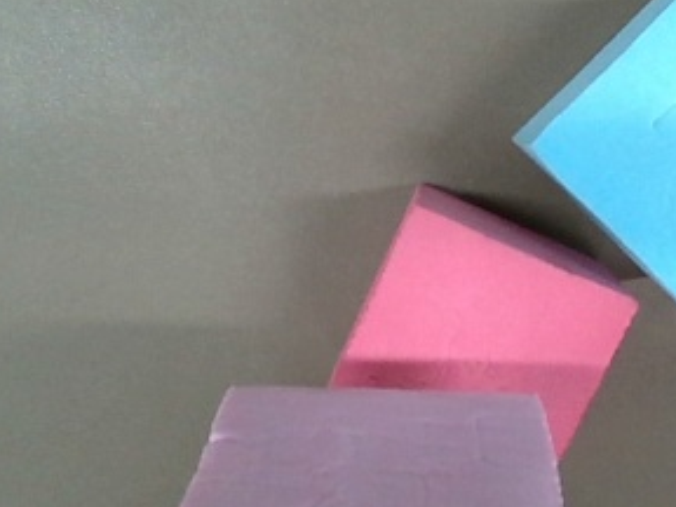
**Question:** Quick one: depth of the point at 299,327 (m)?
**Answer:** That's 0.285 metres.

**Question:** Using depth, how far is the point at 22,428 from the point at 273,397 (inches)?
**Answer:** They're about 6.2 inches apart.

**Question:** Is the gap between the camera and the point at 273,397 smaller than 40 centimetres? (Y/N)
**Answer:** Y.

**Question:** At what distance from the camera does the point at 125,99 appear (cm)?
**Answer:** It's about 28.0 centimetres away.

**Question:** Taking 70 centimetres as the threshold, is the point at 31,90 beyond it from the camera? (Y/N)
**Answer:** N.

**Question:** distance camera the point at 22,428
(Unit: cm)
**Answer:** It's 30.1 centimetres away.

